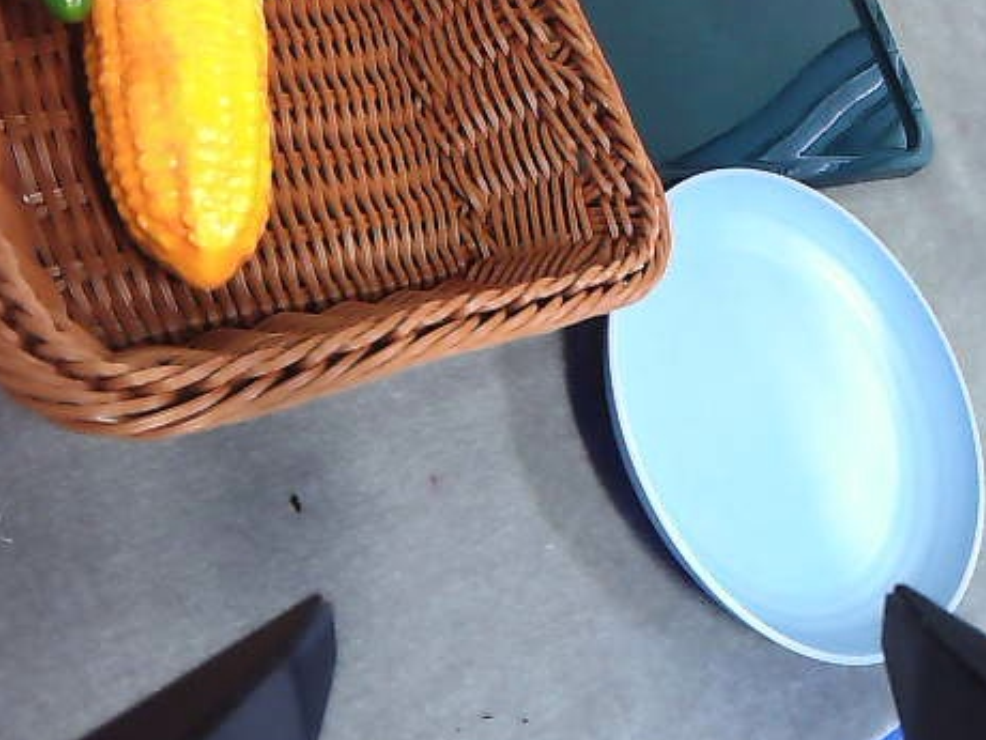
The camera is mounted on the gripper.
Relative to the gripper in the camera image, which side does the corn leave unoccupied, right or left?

right

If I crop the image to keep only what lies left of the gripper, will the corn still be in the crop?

yes

